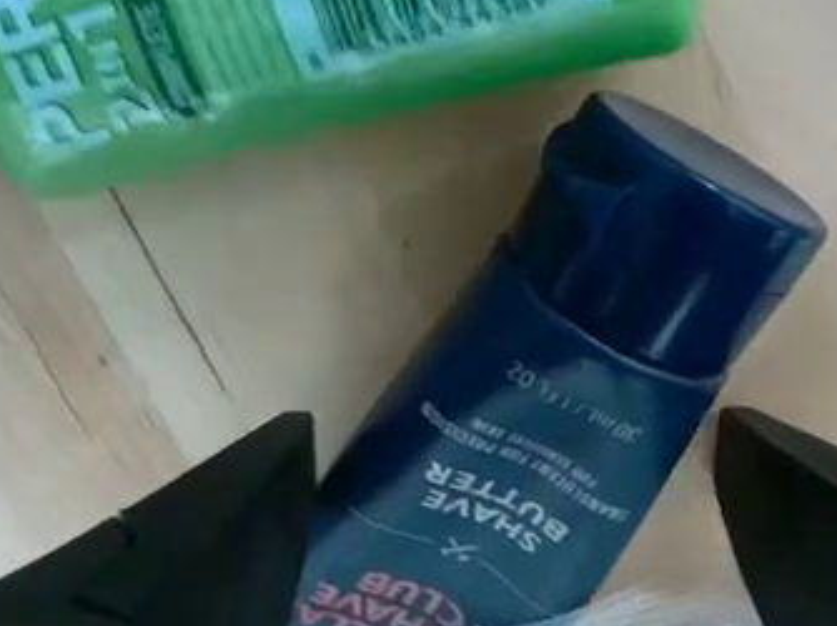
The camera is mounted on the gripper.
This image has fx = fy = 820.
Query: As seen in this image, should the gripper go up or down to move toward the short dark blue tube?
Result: up
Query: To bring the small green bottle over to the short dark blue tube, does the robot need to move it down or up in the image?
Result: down
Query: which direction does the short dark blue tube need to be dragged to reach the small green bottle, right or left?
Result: left
